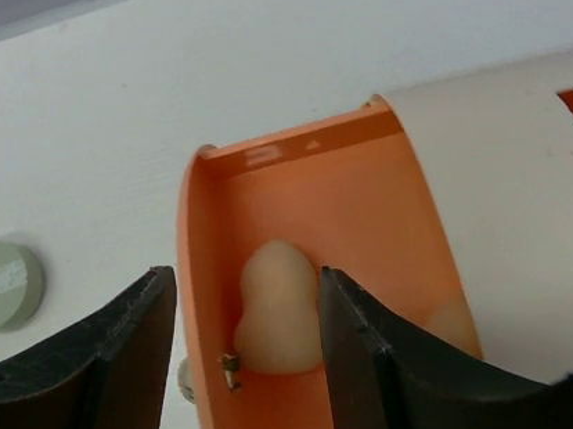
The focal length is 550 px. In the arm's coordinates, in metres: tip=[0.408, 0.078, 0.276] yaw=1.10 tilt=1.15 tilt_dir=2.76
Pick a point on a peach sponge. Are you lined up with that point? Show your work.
Peach sponge: at (277, 309)
Spot straight below the gripper: (284, 305)
Offset right in the picture ≈ -0.003 m
Offset up in the picture ≈ -0.001 m
Picture right, in the arm's axes = (cos(yaw), sin(yaw)) = (cos(1.10), sin(1.10)) = (0.454, 0.891)
Picture up, in the arm's axes = (-sin(yaw), cos(yaw)) = (-0.891, 0.454)
Move = offset right · picture right + offset up · picture up = -0.003 · (0.454, 0.891) + (-0.001) · (-0.891, 0.454) = (0.000, -0.003) m
Goal = tip + move = (0.408, 0.078) + (0.000, -0.003) = (0.408, 0.075) m
Length of the move = √(0.000² + (-0.003)²) = 0.003 m
Lined up (within 0.02 m)? 0.003 < 0.02, so yes
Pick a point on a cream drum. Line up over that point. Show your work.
Cream drum: at (540, 205)
Spot straight below the gripper: (284, 305)
Offset right in the picture ≈ 0.086 m
Offset up in the picture ≈ 0.023 m
Picture right, in the arm's axes = (cos(yaw), sin(yaw)) = (cos(1.10), sin(1.10)) = (0.454, 0.891)
Picture up, in the arm's axes = (-sin(yaw), cos(yaw)) = (-0.891, 0.454)
Move = offset right · picture right + offset up · picture up = 0.086 · (0.454, 0.891) + 0.023 · (-0.891, 0.454) = (0.019, 0.087) m
Goal = tip + move = (0.408, 0.078) + (0.019, 0.087) = (0.427, 0.165) m
Length of the move = √(0.019² + 0.087²) = 0.089 m
Lined up before moving (within 0.02 m)? 0.089 ≥ 0.02, so no
